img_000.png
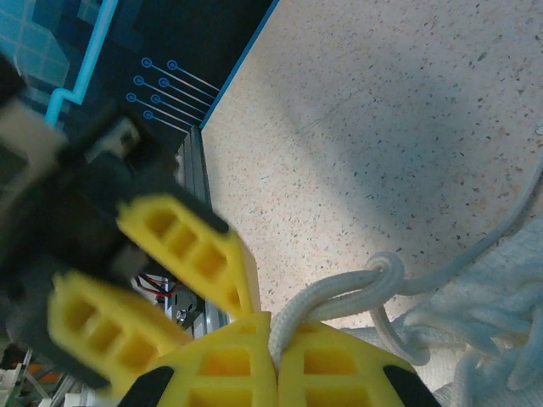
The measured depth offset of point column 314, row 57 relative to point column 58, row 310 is 25.0 cm.
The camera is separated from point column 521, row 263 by 10.9 cm.
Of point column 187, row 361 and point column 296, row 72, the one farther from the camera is point column 296, row 72.
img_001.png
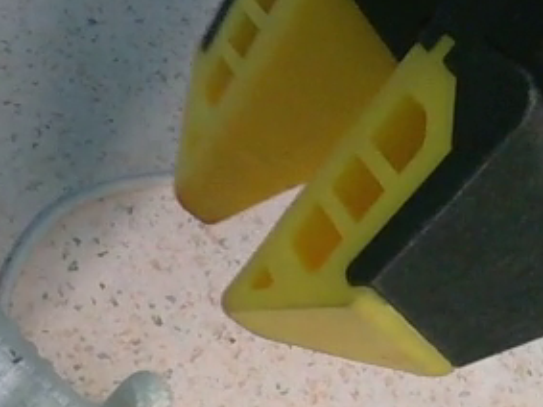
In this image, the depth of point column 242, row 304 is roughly 14.1 cm.
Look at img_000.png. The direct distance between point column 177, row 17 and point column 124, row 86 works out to 15.4 cm.
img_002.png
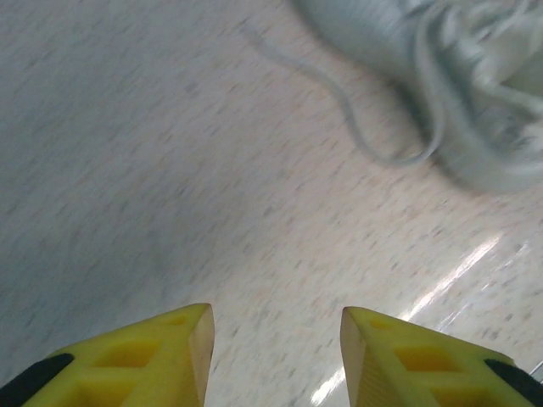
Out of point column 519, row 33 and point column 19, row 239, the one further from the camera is point column 19, row 239.
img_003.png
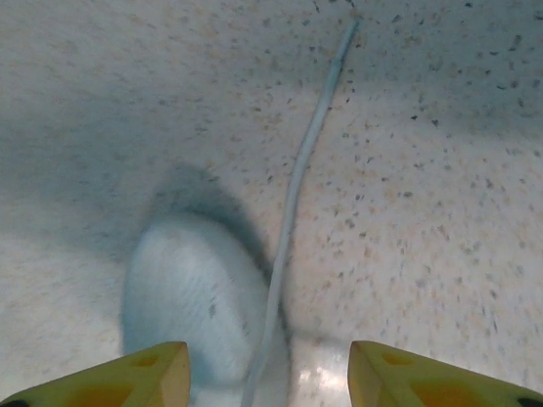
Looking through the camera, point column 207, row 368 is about 18.4 cm away.
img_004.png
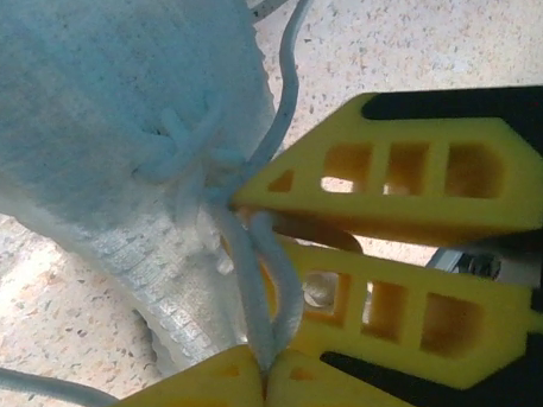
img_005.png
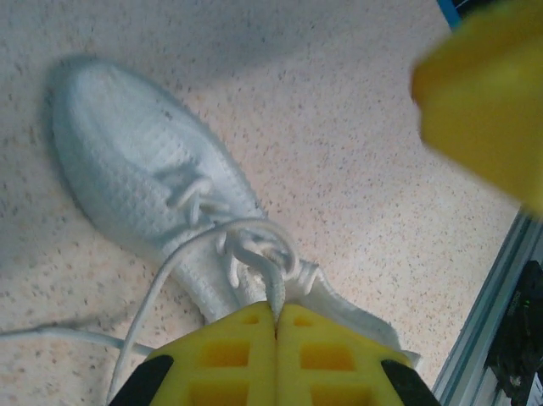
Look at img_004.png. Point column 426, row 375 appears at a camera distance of 8.1 cm.
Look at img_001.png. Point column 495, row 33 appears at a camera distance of 11.2 cm.
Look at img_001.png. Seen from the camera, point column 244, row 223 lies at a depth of 28.9 cm.
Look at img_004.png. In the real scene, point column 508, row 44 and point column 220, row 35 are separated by 32.1 cm, point to point.
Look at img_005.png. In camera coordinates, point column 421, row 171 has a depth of 38.3 cm.
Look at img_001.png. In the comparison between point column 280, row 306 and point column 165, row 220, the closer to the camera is point column 280, row 306.
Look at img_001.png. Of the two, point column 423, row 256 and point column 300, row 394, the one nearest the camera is point column 423, row 256.
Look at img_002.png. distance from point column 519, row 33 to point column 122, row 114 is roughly 24.6 cm
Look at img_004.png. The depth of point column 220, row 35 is 12.2 cm.
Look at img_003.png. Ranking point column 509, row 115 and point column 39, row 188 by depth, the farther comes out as point column 39, row 188.
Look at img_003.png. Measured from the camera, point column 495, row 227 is 15.3 cm away.
